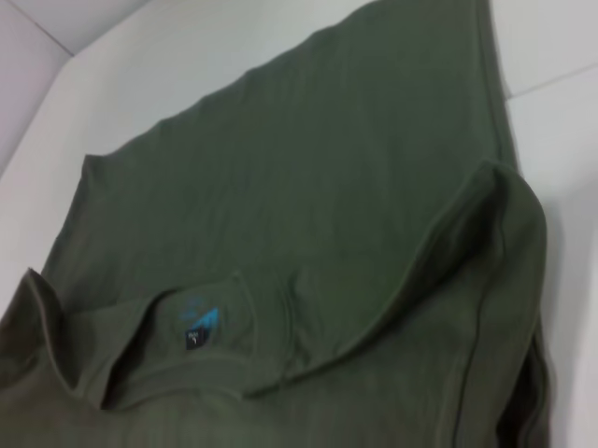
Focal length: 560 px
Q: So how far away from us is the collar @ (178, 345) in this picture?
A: 0.412 m
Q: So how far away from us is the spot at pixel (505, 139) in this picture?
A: 0.330 m
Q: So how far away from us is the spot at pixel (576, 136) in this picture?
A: 0.304 m
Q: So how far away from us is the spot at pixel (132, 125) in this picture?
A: 0.725 m
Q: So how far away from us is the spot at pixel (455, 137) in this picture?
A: 0.355 m
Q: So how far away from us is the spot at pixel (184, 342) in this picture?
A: 0.410 m
